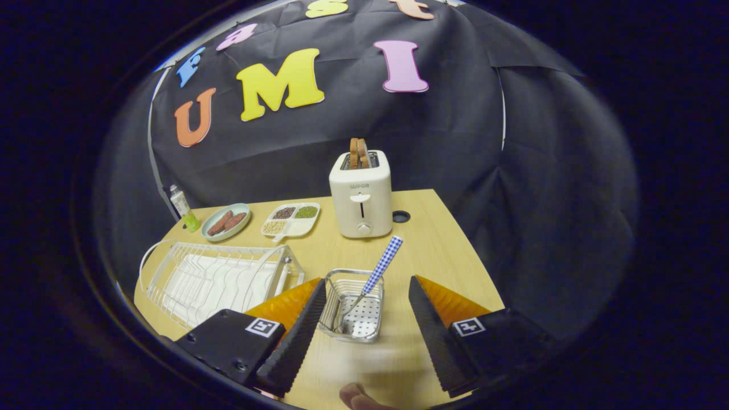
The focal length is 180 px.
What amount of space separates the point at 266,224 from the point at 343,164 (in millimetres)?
292

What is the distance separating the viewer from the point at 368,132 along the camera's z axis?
0.56 meters

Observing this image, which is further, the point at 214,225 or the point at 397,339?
the point at 214,225

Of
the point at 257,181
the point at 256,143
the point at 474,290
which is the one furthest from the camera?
the point at 257,181

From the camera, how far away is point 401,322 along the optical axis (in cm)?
22.2

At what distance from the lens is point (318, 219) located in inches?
19.03

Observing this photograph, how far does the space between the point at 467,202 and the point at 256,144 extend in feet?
2.95

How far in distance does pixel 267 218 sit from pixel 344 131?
39.9cm

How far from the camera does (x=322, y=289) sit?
0.13 m

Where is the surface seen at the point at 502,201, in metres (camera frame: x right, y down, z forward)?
(0.574, -0.045, 0.640)

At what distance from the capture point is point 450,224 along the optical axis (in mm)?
406

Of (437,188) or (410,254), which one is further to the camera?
(437,188)

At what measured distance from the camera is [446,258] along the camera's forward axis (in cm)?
31.8

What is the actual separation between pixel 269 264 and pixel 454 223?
0.43 meters

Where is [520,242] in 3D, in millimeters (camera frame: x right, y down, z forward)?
(599, 148, 532)

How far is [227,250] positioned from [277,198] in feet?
1.33

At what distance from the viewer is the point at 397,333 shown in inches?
8.05

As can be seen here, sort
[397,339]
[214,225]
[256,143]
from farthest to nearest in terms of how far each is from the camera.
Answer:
[256,143] > [214,225] > [397,339]

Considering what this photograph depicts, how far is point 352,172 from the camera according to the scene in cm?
34.1

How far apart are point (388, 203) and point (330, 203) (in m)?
0.26

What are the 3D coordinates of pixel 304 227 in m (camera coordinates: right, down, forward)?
(-0.165, 0.050, 0.444)

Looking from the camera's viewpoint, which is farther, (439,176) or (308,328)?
(439,176)

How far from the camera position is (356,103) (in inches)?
19.62
